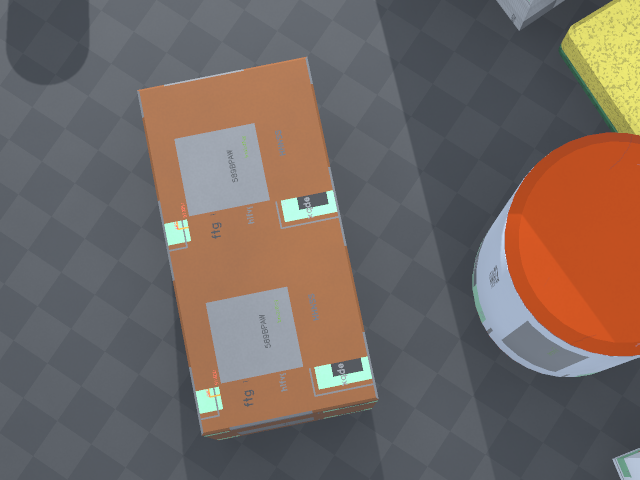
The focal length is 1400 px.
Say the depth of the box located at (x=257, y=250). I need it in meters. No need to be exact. Approximately 0.48 metres
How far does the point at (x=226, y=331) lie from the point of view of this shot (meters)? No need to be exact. Approximately 0.48 metres
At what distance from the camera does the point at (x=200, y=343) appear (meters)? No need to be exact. Approximately 0.48 metres
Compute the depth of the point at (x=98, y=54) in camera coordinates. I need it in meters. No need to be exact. Approximately 0.58 metres
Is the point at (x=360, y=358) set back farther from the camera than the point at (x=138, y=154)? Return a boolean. False
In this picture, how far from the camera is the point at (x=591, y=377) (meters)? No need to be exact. Approximately 0.56 metres
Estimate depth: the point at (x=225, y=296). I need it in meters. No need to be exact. Approximately 0.48 metres
